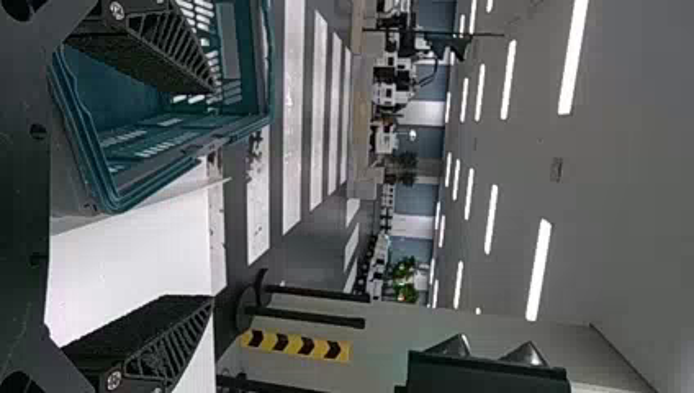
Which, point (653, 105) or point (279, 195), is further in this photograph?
point (279, 195)

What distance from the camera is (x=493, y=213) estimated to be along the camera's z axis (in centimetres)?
617.5

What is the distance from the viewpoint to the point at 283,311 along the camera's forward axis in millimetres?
2470

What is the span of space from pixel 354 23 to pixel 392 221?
9.116 meters

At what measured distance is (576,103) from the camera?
11.309 feet

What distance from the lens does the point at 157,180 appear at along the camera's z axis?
26.3cm

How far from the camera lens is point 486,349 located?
2527 mm

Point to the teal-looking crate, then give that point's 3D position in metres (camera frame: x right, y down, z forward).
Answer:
(99,176), at (-0.149, -0.011, 0.212)

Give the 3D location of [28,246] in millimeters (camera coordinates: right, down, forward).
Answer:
(-102, 17, 113)

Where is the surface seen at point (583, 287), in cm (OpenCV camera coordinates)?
(204.5, 80.2, 304.5)

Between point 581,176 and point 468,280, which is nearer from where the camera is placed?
point 581,176

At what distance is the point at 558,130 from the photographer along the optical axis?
379.2cm

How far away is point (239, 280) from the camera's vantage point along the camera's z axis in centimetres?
247.5

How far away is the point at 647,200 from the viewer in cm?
234.5

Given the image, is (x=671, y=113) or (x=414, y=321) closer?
(x=671, y=113)

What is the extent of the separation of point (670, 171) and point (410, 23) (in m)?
7.920

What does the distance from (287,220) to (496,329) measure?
2040 millimetres

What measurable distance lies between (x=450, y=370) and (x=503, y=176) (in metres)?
4.772
